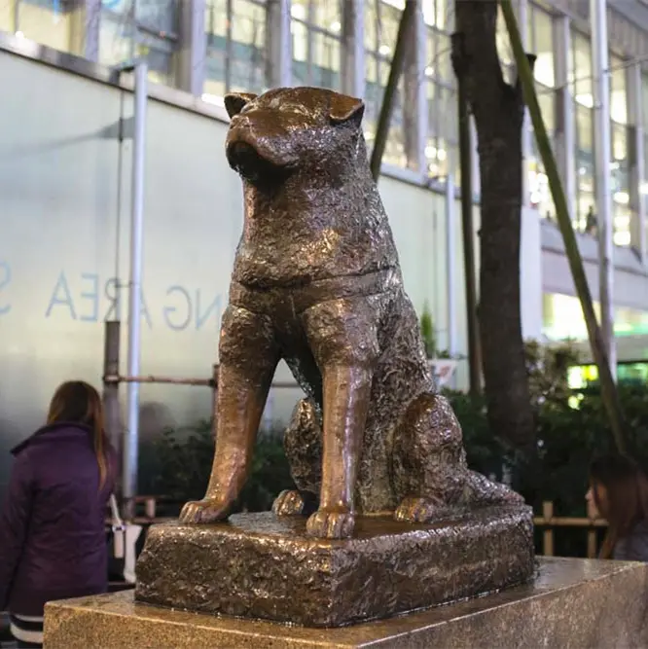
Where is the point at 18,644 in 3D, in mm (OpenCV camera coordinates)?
(-1038, 1086, 3018)

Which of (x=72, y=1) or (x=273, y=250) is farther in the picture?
(x=72, y=1)

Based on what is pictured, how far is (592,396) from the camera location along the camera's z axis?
5.21 metres

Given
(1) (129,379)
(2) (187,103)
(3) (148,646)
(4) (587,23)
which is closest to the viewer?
(3) (148,646)

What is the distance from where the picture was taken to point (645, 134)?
1227 centimetres

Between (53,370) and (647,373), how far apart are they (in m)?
5.23

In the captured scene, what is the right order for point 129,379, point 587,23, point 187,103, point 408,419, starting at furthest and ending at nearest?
point 587,23 → point 187,103 → point 129,379 → point 408,419

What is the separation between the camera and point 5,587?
111 inches

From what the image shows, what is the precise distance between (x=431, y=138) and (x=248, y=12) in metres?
3.54

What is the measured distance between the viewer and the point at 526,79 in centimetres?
387

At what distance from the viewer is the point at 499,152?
498 centimetres

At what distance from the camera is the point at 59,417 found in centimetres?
308

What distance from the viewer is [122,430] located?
5148mm

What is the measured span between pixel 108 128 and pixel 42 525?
3.14 meters

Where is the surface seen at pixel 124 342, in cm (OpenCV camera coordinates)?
(-119, 10, 530)

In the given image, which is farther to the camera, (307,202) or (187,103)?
(187,103)

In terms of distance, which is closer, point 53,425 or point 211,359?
point 53,425

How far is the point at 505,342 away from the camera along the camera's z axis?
15.9ft

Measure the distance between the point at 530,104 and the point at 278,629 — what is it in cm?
295

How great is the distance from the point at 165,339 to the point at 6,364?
1089 mm

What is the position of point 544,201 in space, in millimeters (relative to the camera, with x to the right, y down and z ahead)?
(3007, -1673, 12133)

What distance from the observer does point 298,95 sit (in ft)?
5.52

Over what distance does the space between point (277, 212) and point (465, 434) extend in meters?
3.10
